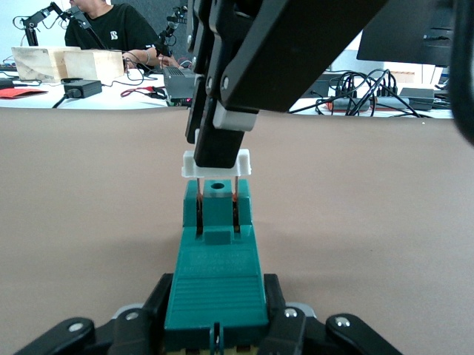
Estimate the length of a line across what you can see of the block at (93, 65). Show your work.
Actual span ≈ 20.1 cm
Edges: (66, 65), (123, 65)
Span in pixels = 123 − 66 = 57 px
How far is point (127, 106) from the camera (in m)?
0.603
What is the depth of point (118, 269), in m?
0.178
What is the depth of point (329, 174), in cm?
32.1
